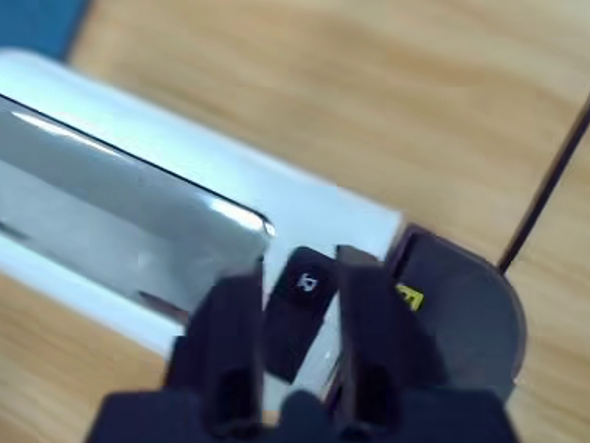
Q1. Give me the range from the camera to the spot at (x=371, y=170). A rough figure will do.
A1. 38 cm

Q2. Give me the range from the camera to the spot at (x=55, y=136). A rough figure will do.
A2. 19 cm

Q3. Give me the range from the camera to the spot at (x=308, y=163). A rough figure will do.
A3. 39 cm

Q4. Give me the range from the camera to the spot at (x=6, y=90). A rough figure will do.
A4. 20 cm

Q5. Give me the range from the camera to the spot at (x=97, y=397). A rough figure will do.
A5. 40 cm

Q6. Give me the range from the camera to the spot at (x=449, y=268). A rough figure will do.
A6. 20 cm

